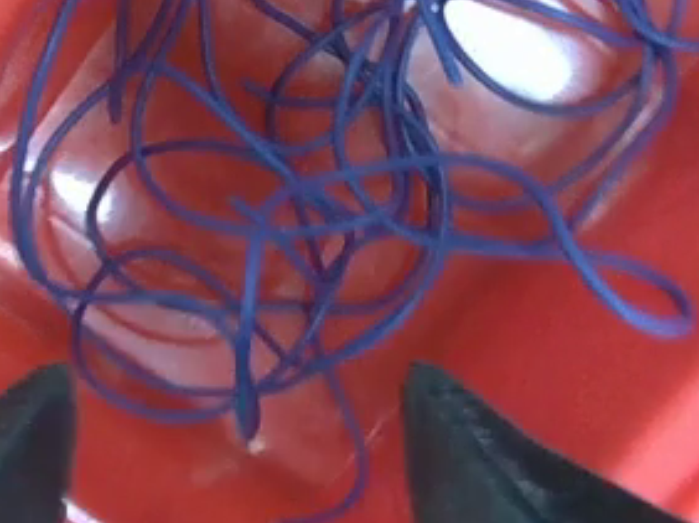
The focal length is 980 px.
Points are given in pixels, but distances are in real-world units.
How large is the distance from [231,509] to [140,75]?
91mm

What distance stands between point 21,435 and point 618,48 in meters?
0.137

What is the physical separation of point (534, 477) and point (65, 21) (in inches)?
4.80

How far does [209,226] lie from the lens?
7.76 inches

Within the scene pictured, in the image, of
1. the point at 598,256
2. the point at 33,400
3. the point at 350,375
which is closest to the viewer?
the point at 33,400

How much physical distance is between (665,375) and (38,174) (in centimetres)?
12.2

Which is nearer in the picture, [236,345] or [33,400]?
[33,400]

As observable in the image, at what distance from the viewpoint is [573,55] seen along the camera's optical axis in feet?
0.641

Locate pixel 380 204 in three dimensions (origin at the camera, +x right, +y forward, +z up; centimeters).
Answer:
(0.6, 19.8, 1.1)

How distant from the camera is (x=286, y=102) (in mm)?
190

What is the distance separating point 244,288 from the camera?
0.634 feet

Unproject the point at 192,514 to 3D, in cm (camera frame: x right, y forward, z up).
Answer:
(-3.2, 19.3, -5.1)

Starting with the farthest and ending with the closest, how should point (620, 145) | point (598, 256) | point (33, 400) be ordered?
point (620, 145)
point (598, 256)
point (33, 400)

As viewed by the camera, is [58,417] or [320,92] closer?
[58,417]

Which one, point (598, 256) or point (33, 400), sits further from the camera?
point (598, 256)

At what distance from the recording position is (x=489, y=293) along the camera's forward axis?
0.206 m

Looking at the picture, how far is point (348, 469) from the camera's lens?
21.7cm

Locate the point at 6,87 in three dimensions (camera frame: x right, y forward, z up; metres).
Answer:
(-0.068, 0.188, 0.035)

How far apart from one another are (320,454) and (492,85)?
88 mm

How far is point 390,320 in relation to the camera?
0.615ft

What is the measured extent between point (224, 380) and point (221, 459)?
1.7 cm

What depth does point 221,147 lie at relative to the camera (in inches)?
7.16

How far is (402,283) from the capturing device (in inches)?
8.00
